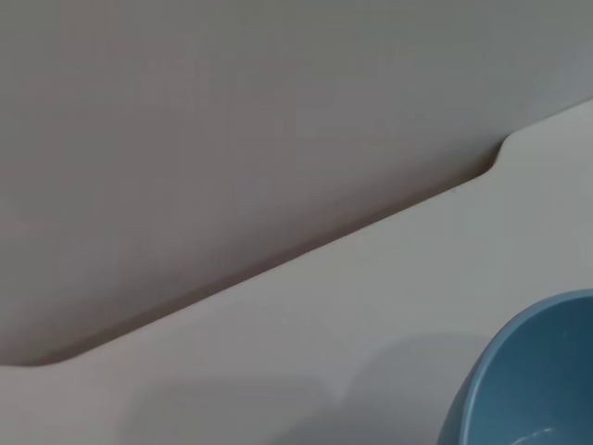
Estimate the real-world distance between pixel (336, 360) and pixel (474, 28). about 20.1 cm
camera to the grey wall located at (232, 111) distance pls about 27.0 cm
how far apart pixel (161, 279) and the grey wall located at (232, 111) about 12.1 cm
Along the viewing direction, how far away is pixel (292, 75)? about 27.3 cm
Depth to pixel (423, 116), please. about 35.8 cm
What's the depth to pixel (514, 43)? about 35.2 cm
